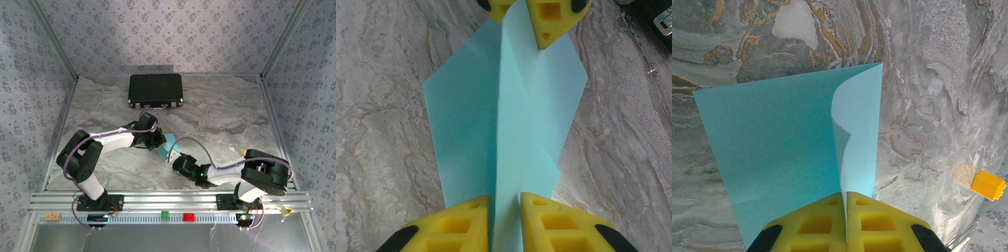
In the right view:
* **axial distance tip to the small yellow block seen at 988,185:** 216 mm
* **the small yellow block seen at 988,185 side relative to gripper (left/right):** right
